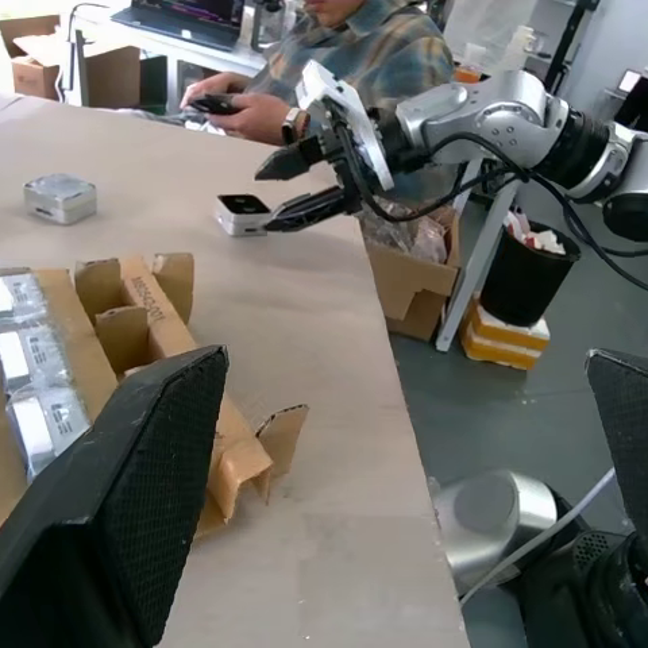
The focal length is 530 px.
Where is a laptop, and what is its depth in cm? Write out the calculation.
Location: (211, 23)
Opposite edges: (127, 24), (240, 24)
Size in pixels = 240 - 127 = 113 px
True size ≈ 27.9 cm
Distance = focal length * true size / size in pixels = 530 * 27.9 / 113 = 130.9 cm
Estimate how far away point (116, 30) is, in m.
1.226
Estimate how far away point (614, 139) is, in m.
0.416
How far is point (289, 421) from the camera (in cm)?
23.7
